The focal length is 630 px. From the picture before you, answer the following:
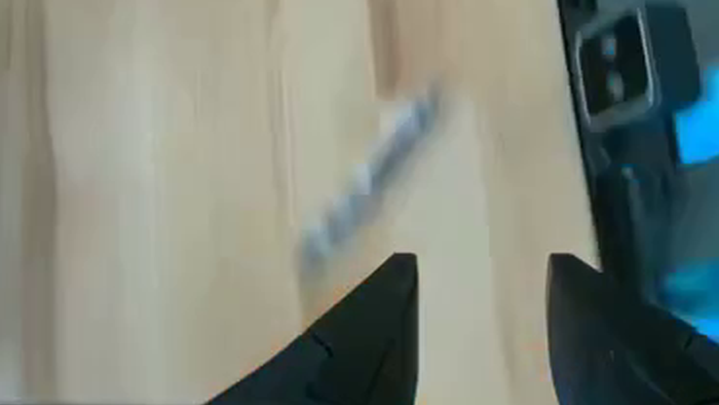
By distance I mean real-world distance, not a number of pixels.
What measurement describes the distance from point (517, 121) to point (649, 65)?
0.063 meters

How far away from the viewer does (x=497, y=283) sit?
26.6 cm

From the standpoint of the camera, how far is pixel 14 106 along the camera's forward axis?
239 mm

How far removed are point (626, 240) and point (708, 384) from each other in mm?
240

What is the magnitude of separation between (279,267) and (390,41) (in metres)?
0.108

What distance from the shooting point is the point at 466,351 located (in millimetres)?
258

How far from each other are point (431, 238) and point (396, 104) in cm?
5.9

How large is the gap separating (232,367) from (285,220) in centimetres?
5.7

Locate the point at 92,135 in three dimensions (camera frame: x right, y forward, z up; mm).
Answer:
(-97, 242, 25)

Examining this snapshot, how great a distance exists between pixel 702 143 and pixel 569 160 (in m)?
0.059

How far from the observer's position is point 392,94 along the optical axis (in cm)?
27.0

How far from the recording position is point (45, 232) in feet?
0.767

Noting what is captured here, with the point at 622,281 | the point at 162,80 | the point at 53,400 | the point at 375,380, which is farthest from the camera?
the point at 622,281

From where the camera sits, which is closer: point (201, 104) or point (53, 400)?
point (53, 400)

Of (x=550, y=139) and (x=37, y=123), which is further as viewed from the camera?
(x=550, y=139)

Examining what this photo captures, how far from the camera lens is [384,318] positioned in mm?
79

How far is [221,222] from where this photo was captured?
24.7 centimetres

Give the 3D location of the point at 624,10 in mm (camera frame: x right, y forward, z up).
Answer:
(111, 251, 81)

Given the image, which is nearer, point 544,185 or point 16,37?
point 16,37

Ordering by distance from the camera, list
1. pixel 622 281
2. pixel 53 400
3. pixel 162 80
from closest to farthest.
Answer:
pixel 53 400 < pixel 162 80 < pixel 622 281

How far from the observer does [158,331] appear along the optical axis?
0.774ft

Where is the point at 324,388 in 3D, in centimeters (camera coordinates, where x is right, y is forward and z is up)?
(-0.3, 6.3, -1.8)

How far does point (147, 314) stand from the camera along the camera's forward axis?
236 millimetres
